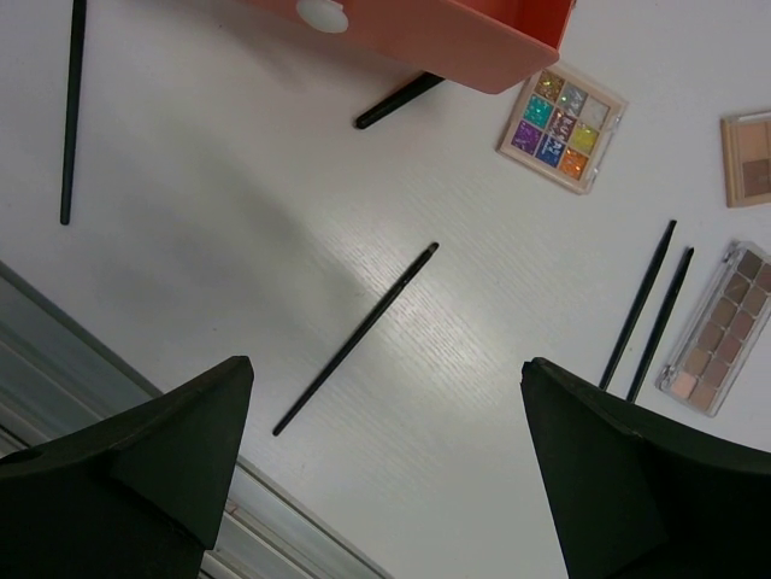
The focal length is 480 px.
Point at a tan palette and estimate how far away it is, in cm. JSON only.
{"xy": [749, 158], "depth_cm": 35.1}
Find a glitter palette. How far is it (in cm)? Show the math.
Location: (563, 111)
Opposite edges: (515, 101), (606, 147)
Size in pixels = sqrt((606 - 515)**2 + (147 - 101)**2) = 102 px
Physical size ~ 7.3 cm
Depth = focal length * physical size / size in pixels = 480 * 7.3 / 102 = 34.4 cm
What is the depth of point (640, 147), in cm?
33.6
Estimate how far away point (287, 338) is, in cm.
30.0
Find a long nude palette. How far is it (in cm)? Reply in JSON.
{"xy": [711, 329], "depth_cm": 35.6}
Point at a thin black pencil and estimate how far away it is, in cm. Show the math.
Location: (355, 341)
Opposite edges: (272, 434), (436, 242)
Size in pixels = sqrt((436 - 272)**2 + (434 - 242)**2) = 253 px
Physical size ~ 16.2 cm
Depth = focal length * physical size / size in pixels = 480 * 16.2 / 253 = 30.7 cm
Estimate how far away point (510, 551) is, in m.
0.346
